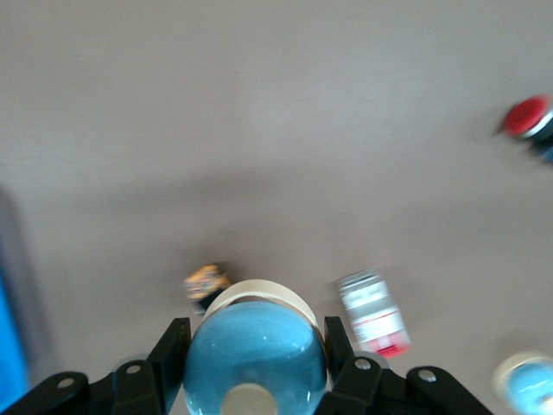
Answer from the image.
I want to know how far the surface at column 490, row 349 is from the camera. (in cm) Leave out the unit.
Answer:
38.3
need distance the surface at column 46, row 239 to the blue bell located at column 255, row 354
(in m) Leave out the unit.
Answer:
0.347
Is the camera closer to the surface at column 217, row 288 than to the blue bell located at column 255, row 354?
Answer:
No.
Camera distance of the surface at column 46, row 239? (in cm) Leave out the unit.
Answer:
36.6
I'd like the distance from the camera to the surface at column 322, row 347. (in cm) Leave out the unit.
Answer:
14.2
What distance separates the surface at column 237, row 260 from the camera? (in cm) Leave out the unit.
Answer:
36.7
